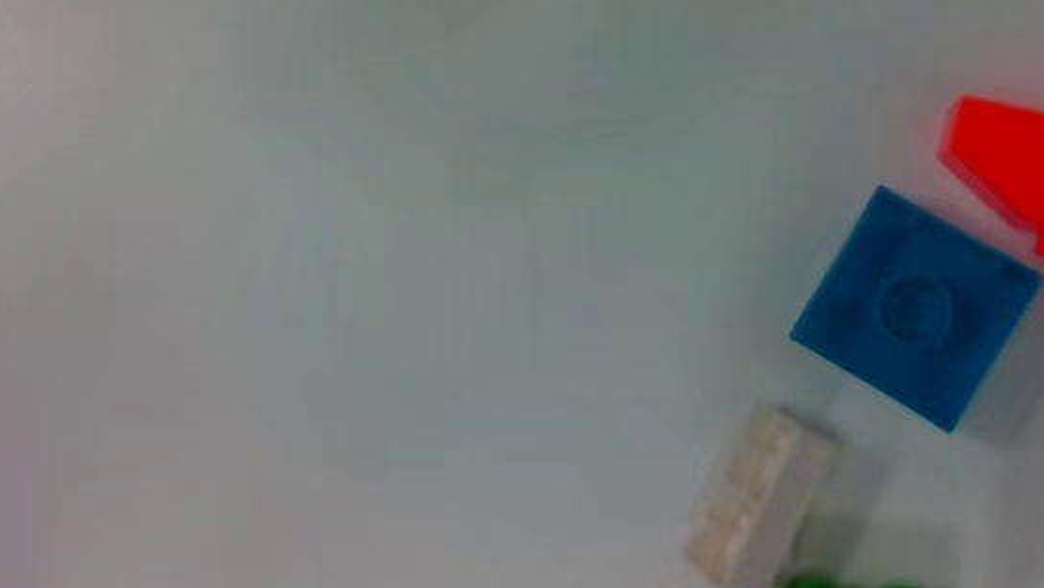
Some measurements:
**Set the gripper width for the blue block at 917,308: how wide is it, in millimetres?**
Around 32 mm, I'd say.

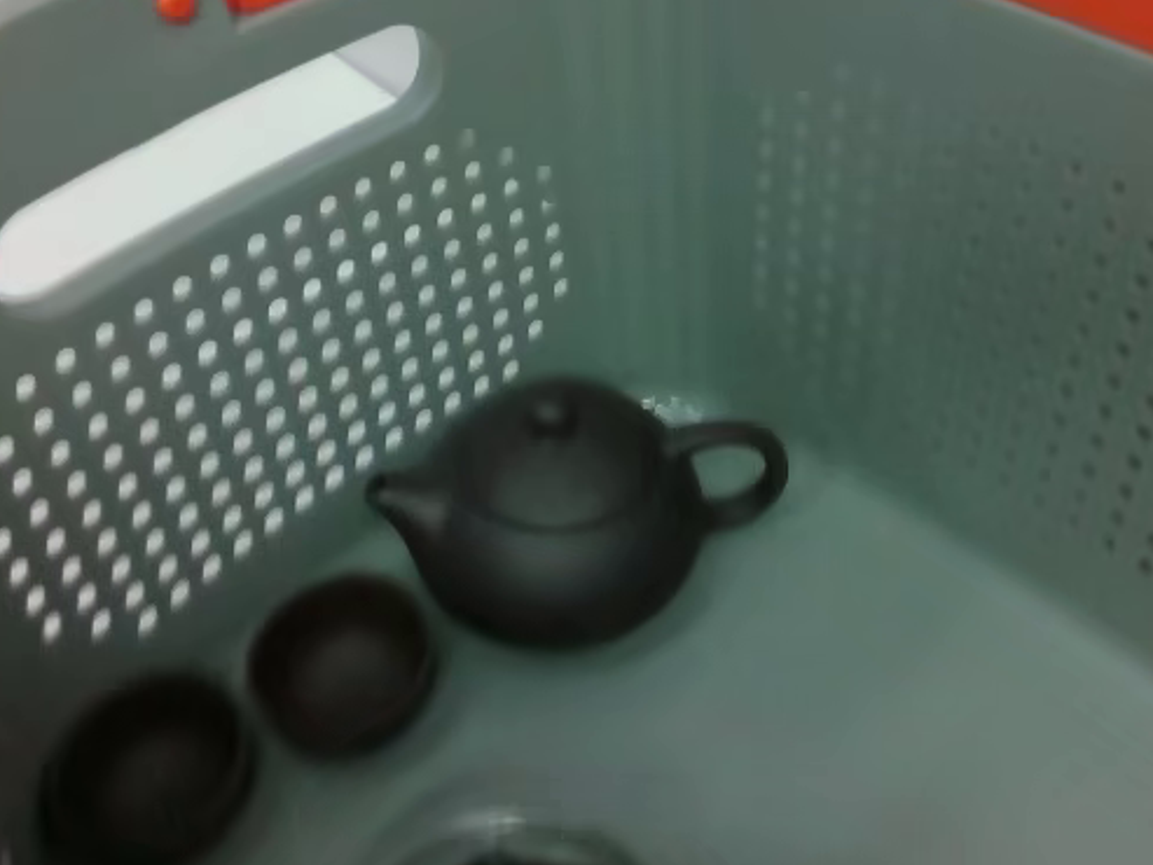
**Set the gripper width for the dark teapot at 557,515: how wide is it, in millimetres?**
Around 89 mm, I'd say.

